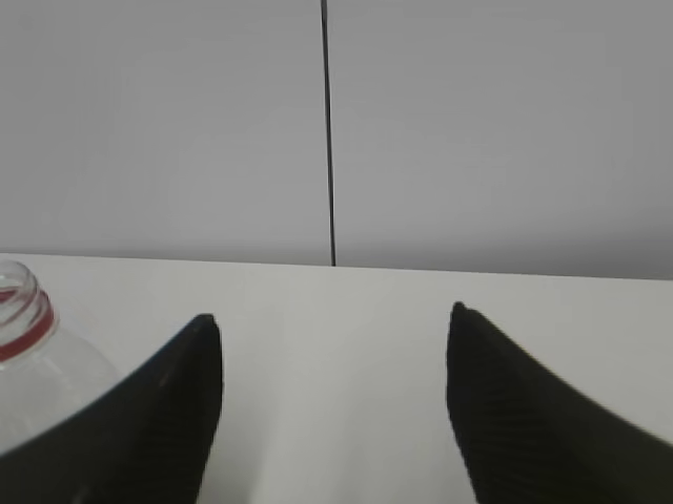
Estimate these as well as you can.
Q1. Is pixel column 462, row 474 at a shallower depth than pixel column 197, row 24?
A1. Yes

Q2. Need to know the nearer one: pixel column 18, row 204 or pixel column 392, row 316.
A2. Pixel column 392, row 316

Q3. depth check: pixel column 453, row 259 vs pixel column 226, row 352, which is farther
A3. Pixel column 453, row 259

Q4. Depth estimate for pixel column 218, row 184, please. Round it.
A4. ~51cm

Q5. how far between pixel column 453, row 259 and pixel column 18, row 204
Round it.
A5. ~46cm

